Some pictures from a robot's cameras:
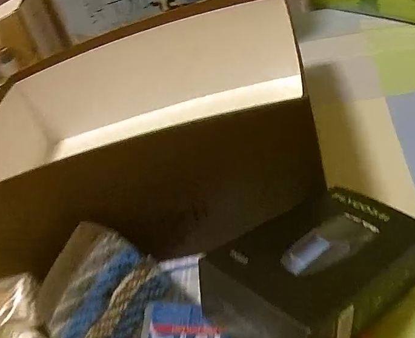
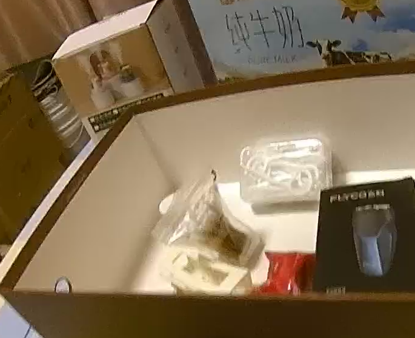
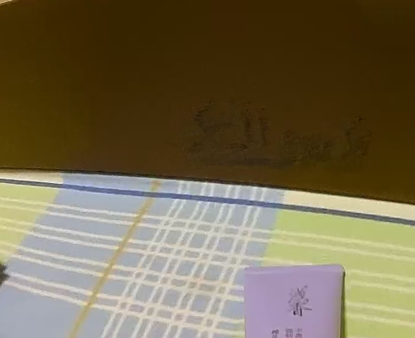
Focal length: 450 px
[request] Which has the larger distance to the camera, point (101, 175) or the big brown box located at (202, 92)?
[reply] Point (101, 175).
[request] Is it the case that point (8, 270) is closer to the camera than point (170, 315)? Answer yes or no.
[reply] No.
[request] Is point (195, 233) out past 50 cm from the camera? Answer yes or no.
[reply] No.
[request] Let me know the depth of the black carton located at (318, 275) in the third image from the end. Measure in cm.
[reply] 21.9 cm.
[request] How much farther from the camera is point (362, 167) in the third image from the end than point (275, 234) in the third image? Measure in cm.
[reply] 15.2 cm.
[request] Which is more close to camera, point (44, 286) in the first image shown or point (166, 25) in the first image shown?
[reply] Point (44, 286) in the first image shown.
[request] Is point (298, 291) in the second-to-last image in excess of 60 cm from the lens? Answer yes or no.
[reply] No.
